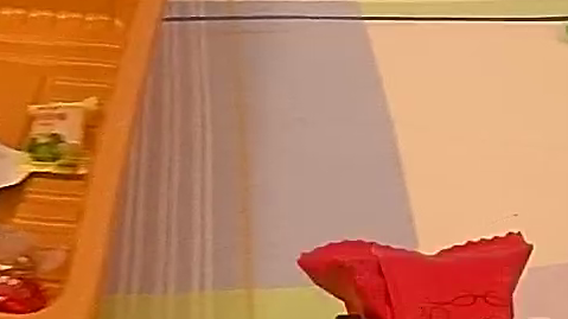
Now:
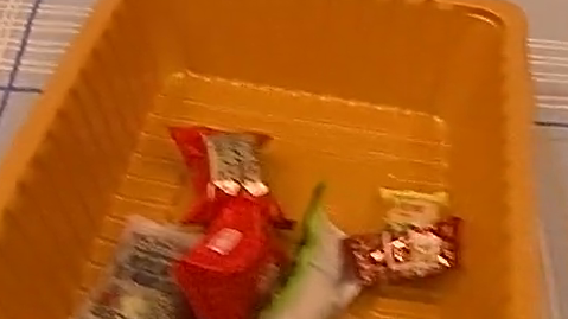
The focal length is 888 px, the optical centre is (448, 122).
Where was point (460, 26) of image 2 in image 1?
out of view
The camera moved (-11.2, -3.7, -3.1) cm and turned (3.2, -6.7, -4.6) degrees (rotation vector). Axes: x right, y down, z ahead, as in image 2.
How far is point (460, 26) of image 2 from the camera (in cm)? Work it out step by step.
In image 1: out of view, so can't triangulate
Estimated depth ≈ 47.4 cm
